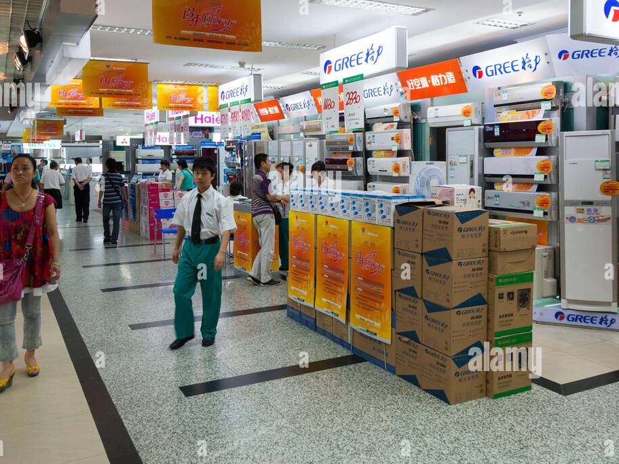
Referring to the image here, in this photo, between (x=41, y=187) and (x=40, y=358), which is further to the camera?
(x=41, y=187)

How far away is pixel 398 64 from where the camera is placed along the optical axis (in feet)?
22.7

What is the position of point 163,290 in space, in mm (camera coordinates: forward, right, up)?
(7325, -1875, -741)

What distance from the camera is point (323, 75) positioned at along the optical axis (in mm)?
8400

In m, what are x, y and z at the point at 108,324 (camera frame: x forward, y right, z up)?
(5.80, -2.04, -0.94)

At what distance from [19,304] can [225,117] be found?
26.1ft

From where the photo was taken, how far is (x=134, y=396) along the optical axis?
4.02 metres

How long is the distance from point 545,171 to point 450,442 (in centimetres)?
398

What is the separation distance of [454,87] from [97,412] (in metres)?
6.48

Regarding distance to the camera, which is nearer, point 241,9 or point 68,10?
point 68,10

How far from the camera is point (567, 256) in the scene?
6.15 metres

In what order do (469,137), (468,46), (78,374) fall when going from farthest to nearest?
1. (468,46)
2. (469,137)
3. (78,374)

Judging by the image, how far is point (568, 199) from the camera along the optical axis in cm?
612

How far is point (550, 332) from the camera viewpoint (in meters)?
5.79

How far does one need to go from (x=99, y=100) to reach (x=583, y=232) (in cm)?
1143

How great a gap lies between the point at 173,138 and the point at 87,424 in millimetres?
15302

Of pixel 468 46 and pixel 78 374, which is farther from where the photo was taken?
pixel 468 46

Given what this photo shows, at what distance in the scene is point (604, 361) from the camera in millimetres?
4851

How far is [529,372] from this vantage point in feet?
13.6

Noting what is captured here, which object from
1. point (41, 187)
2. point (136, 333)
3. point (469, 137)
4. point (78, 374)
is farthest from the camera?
point (41, 187)

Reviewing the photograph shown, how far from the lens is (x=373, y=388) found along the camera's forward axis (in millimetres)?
4167

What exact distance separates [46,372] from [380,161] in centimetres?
604

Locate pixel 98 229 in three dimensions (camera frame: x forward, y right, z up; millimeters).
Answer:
(14070, -5207, 63)
